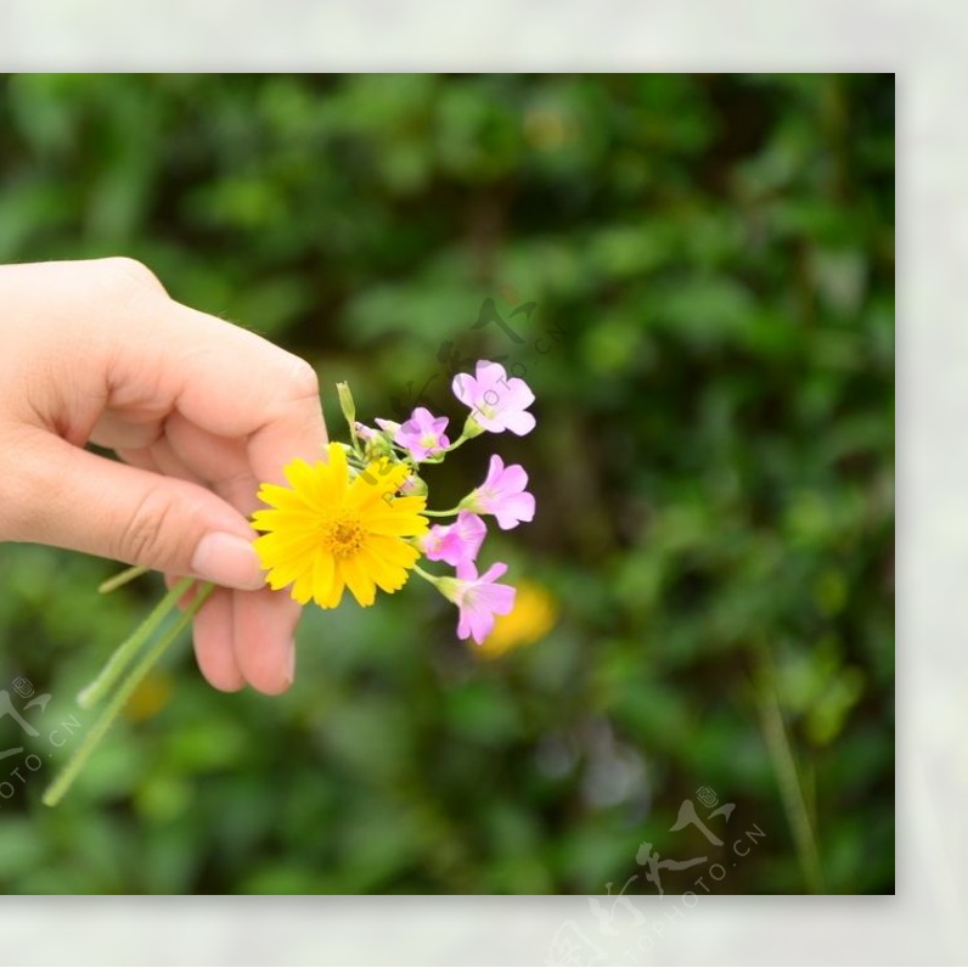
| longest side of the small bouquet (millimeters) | 145 |
